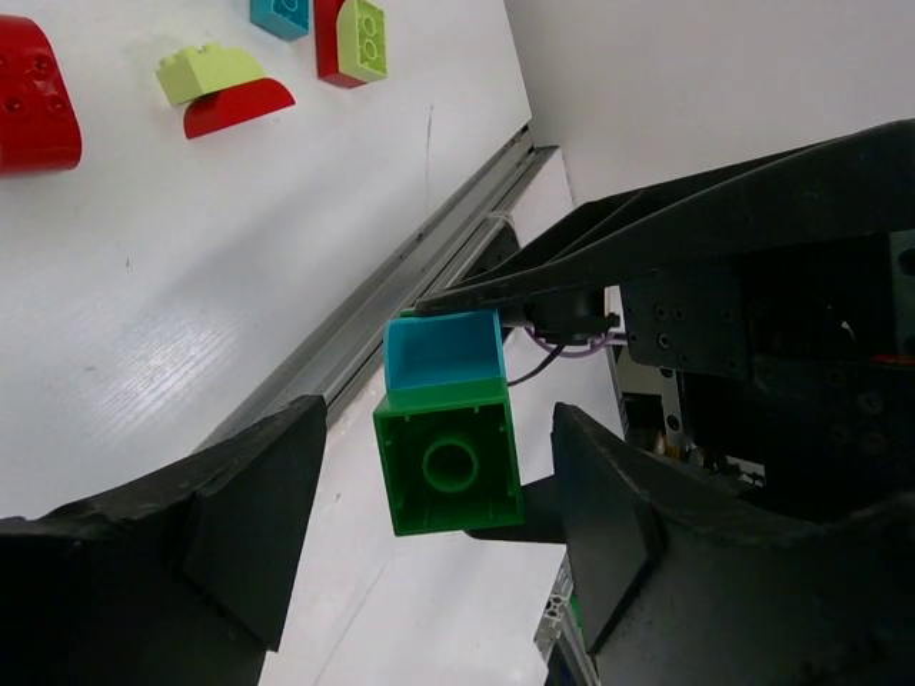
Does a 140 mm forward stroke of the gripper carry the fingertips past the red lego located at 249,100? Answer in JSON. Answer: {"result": false}
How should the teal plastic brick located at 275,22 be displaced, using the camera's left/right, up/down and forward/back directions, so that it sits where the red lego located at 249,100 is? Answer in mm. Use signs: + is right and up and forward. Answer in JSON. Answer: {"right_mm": -4, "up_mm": -65, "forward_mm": -32}
